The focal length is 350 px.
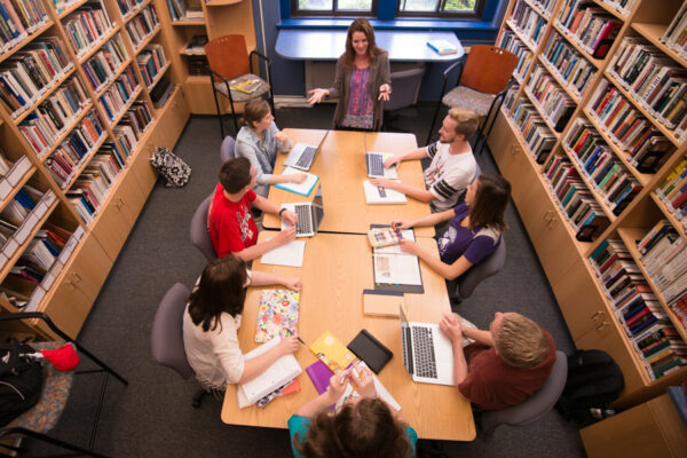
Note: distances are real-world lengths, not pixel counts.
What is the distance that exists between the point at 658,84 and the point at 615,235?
949 millimetres

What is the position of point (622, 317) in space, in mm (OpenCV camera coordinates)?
(1723, 548, 2178)

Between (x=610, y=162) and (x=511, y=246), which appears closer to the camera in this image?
(x=610, y=162)

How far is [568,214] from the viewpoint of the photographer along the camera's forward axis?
2809 millimetres

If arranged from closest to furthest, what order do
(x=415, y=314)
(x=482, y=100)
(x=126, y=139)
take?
1. (x=415, y=314)
2. (x=126, y=139)
3. (x=482, y=100)

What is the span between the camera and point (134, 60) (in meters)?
3.29

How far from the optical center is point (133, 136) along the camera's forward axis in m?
3.31

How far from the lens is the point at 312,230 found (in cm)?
216

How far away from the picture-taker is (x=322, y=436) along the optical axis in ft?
3.75

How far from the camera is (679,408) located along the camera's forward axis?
5.33ft

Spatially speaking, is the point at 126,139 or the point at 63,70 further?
the point at 126,139

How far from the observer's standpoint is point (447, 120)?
2348mm

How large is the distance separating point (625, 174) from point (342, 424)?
2411mm

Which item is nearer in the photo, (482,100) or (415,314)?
(415,314)

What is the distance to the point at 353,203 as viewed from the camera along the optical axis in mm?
2387

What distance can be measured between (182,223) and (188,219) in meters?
0.07

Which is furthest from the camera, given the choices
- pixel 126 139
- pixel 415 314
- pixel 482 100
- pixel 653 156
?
pixel 482 100

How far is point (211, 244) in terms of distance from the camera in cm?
207

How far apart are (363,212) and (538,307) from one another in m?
1.68

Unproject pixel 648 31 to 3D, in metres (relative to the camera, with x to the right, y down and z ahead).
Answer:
(1.88, -1.22, 2.17)

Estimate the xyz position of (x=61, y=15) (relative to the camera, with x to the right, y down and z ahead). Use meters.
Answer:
(-1.92, -1.45, 2.39)

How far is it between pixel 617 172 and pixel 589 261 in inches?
25.2

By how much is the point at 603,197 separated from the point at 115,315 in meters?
3.64
